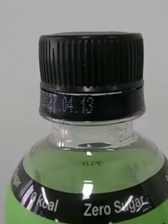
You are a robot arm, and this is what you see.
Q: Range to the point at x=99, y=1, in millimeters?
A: Roughly 269 millimeters.
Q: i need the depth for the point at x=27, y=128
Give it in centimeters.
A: 29.3 centimeters from the camera.
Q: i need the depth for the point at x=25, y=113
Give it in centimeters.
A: About 29.1 centimeters from the camera.
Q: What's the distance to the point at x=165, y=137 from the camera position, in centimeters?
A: About 26.5 centimeters from the camera.
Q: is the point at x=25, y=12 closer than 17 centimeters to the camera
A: no
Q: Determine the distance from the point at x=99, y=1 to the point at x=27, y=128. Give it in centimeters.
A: Close to 15.5 centimeters.
